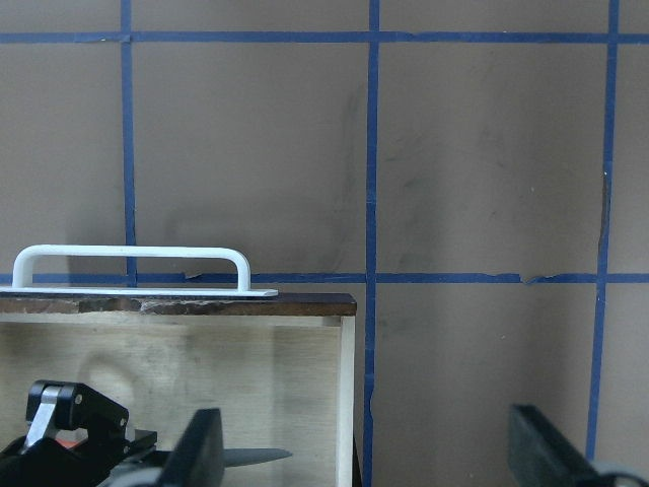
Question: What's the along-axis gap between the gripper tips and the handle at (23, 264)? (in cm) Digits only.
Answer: 17.8

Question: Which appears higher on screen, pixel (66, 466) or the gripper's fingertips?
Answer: the gripper's fingertips

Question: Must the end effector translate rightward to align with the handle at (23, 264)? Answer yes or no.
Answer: no

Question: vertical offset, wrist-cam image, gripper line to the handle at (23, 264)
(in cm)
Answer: 2.8 up

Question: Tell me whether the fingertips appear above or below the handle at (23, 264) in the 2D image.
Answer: below

